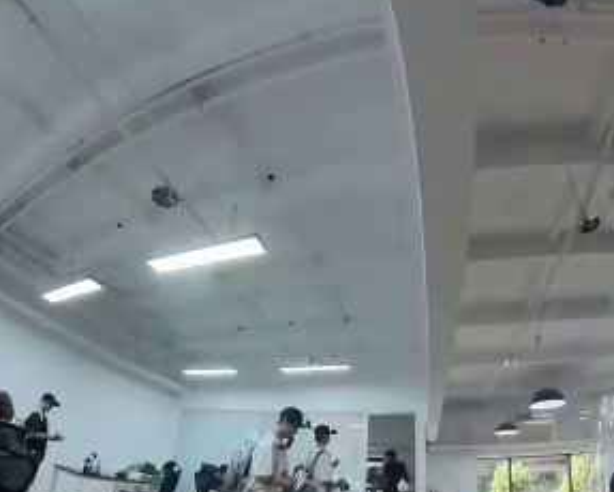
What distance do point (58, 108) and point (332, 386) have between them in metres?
5.608

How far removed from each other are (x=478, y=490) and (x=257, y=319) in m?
5.115

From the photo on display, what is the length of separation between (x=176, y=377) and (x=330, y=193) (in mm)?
5161

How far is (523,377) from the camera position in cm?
519.0

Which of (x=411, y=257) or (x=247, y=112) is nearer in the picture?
(x=247, y=112)

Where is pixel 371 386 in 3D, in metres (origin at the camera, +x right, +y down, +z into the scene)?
(1.186, 2.521, 5.415)

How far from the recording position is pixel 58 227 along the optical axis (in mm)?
3769

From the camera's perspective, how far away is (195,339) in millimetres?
6186

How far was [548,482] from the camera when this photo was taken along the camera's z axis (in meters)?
3.818

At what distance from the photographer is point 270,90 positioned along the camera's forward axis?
2492mm

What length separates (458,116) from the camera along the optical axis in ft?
3.277

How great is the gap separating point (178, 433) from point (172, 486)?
3.609 meters

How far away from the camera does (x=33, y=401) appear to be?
146.16 inches

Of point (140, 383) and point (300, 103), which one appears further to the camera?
point (140, 383)

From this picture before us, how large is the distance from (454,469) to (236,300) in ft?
16.216

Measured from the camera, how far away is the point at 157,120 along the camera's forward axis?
8.293 feet

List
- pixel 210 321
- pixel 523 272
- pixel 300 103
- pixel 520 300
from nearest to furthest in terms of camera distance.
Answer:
pixel 300 103
pixel 523 272
pixel 520 300
pixel 210 321

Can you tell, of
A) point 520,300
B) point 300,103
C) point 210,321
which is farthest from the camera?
point 210,321

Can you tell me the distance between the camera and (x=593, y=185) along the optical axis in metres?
1.989

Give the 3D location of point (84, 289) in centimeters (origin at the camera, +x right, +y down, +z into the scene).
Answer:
(-257.8, 37.6, 335.8)

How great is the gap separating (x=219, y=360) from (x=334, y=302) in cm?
315.7

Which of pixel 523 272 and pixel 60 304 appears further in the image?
pixel 60 304

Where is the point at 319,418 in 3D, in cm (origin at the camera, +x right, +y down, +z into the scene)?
(21.9, 307.5, 522.2)
